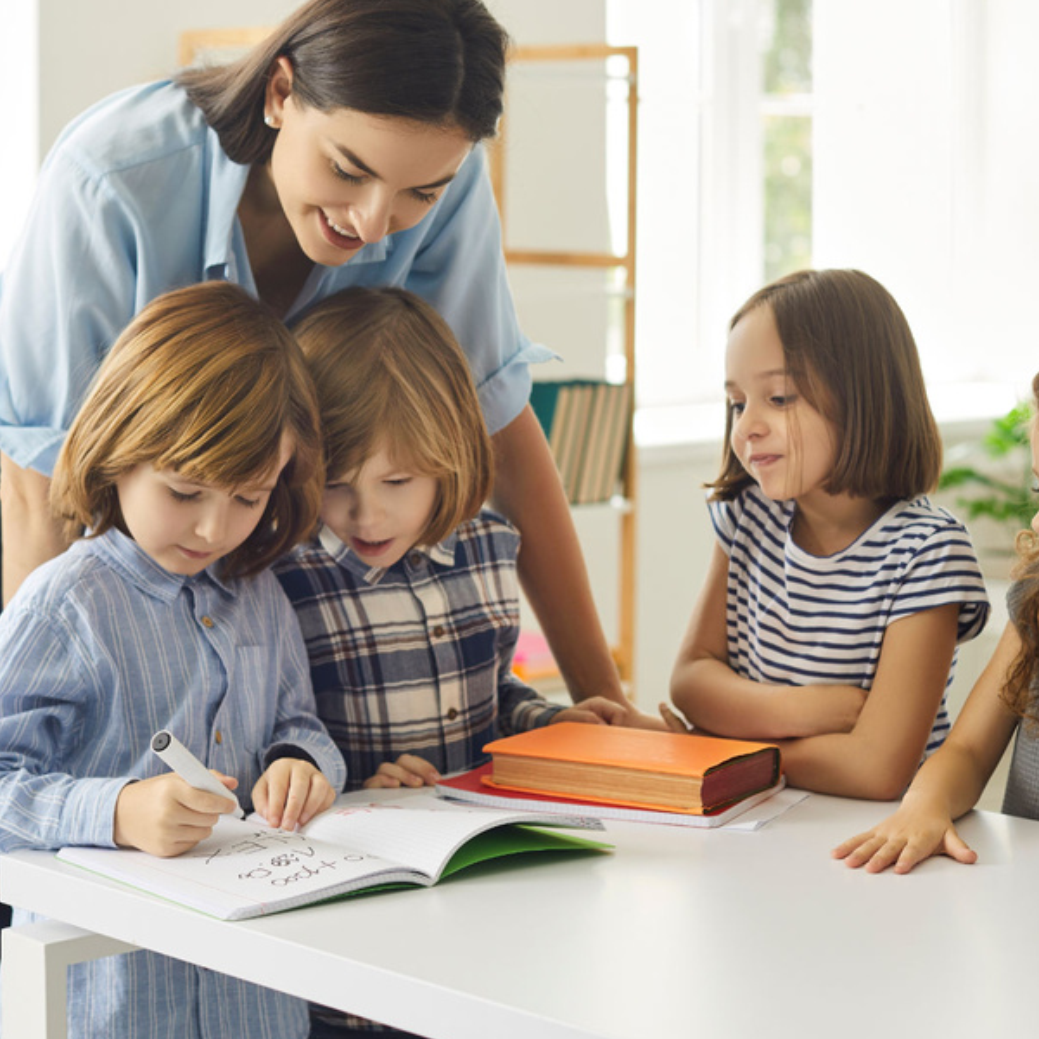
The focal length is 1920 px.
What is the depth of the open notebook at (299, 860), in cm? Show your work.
Endpoints: (58, 856), (609, 846)
Physical size: about 39.0 cm
Size in pixels = sqrt((609 - 58)^2 + (856 - 846)^2) = 551 px
Depth = focal length * physical size / size in pixels = 1920 * 39.0 / 551 = 135.9 cm
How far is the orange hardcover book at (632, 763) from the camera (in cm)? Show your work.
Endpoints: (483, 748), (779, 782)
Physical size: about 24.4 cm
Size in pixels = sqrt((779 - 483)^2 + (782 - 748)^2) = 298 px
Depth = focal length * physical size / size in pixels = 1920 * 24.4 / 298 = 157.2 cm
